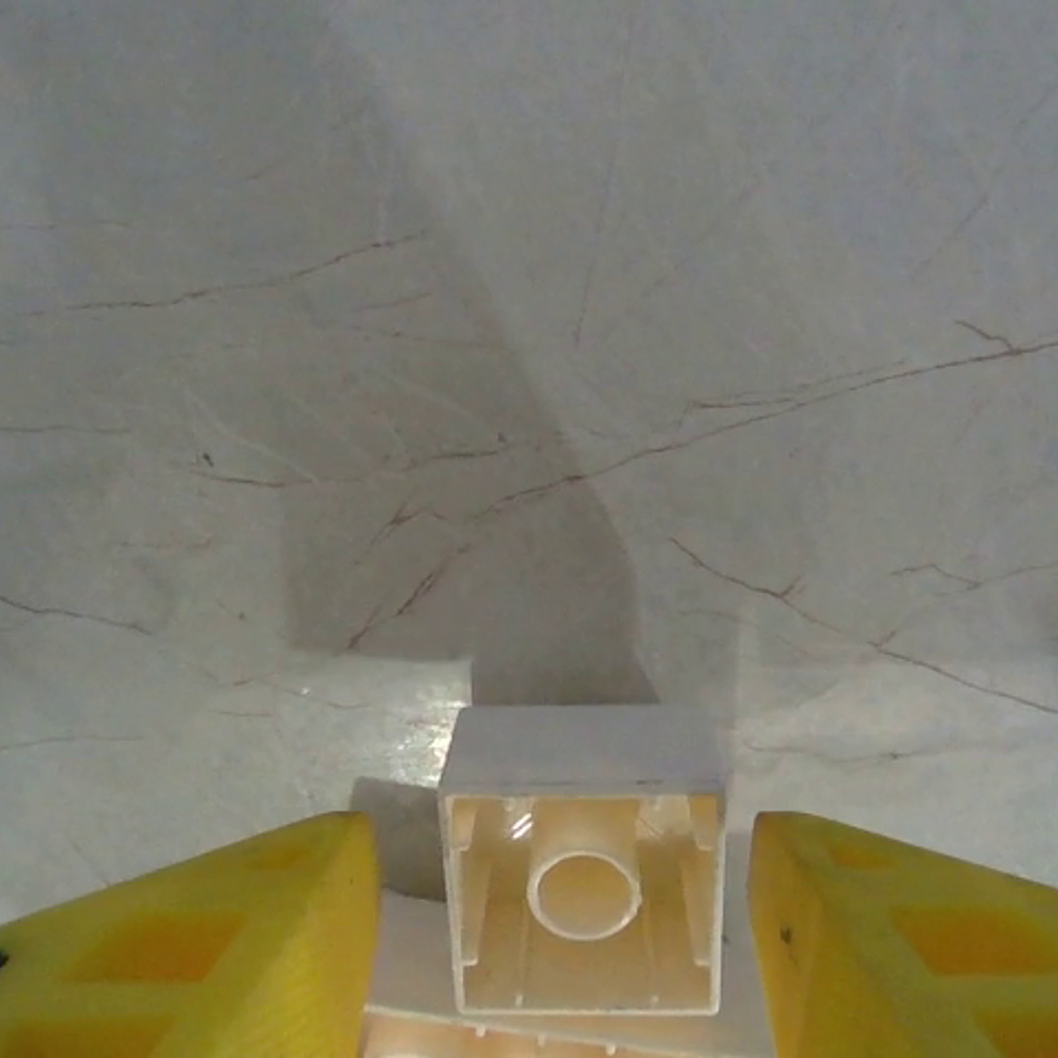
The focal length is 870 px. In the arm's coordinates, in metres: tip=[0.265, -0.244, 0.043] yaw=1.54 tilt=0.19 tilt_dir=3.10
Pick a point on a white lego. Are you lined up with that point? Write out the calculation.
White lego: pixel (578, 810)
Spot straight below the gripper: (560, 831)
Error right in the image ≈ 0.002 m
Error up in the image ≈ 0.001 m
Image right, in the arm's axes = (cos(yaw), sin(yaw)) = (cos(1.54), sin(1.54)) = (0.031, 1.000)
Image up, in the arm's axes = (-sin(yaw), cos(yaw)) = (-1.000, 0.031)
Move = error right × image right + error up × image up = 0.002 × (0.031, 1.000) + 0.001 × (-1.000, 0.031) = (-0.001, 0.002) m
Goal = tip + move = (0.265, -0.244) + (-0.001, 0.002) = (0.264, -0.242) m
Distance to move = √((-0.001)² + 0.002²) = 0.002 m
Lined up (within 0.02 m)? 0.002 < 0.02, so yes
